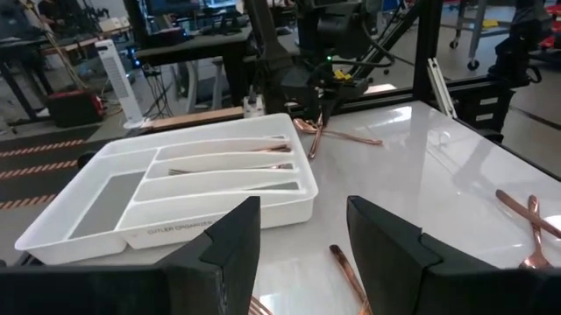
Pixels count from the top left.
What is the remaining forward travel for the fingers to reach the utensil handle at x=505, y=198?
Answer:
236 mm
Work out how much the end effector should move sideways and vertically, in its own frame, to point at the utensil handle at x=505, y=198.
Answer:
282 mm to the right, 118 mm down
